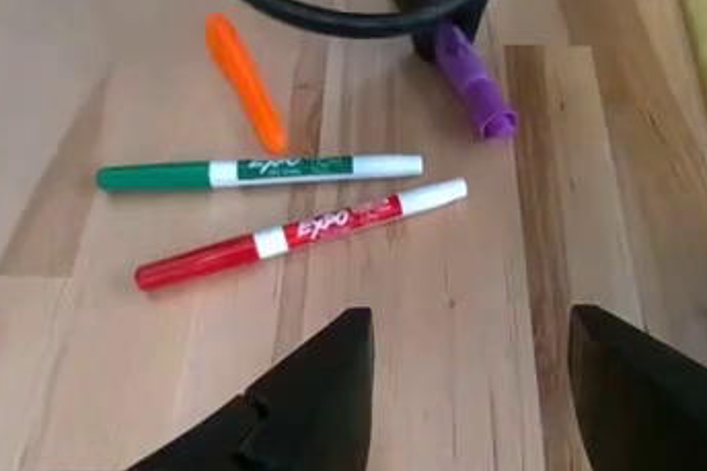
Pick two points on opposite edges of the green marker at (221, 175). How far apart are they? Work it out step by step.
Real span ≈ 13.7 cm
Edges: (97, 180), (421, 167)
Span in the image = √((421 - 97)² + (180 - 167)²) = 324 px
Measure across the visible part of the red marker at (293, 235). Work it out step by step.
Real span ≈ 13.8 cm
Edges: (134, 281), (467, 187)
Span in the image = √((467 - 134)² + (281 - 187)²) = 346 px
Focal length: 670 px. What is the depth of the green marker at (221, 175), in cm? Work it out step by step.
Distance = focal length · real span / span in the image = 670 · 13.7 / 324 = 28.3 cm
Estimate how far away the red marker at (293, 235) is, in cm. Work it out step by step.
Distance = focal length · real span / span in the image = 670 · 13.8 / 346 = 26.7 cm
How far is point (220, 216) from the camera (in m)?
0.281
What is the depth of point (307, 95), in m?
0.318
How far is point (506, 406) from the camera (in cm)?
24.2
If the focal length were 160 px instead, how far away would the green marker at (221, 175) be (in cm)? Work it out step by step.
Distance = focal length · real span / span in the image = 160 · 13.7 / 324 = 6.8 cm
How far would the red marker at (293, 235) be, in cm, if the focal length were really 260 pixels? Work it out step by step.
Distance = focal length · real span / span in the image = 260 · 13.8 / 346 = 10.4 cm
